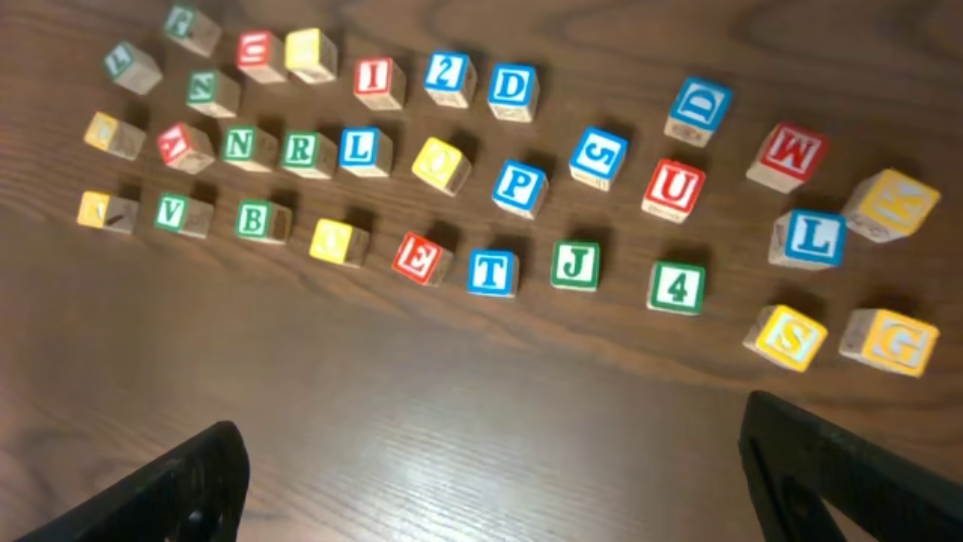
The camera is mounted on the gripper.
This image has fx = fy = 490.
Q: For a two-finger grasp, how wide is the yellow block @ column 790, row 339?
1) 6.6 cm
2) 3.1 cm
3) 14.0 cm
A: 2
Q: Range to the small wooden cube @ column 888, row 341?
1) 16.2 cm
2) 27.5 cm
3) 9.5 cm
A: 2
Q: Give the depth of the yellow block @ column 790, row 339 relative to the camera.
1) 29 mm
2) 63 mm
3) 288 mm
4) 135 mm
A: 3
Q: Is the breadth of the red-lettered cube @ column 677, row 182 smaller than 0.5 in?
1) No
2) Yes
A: 1
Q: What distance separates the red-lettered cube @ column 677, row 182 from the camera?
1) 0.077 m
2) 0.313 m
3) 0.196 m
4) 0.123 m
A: 2
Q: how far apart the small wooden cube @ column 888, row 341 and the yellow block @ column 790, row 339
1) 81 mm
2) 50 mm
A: 2
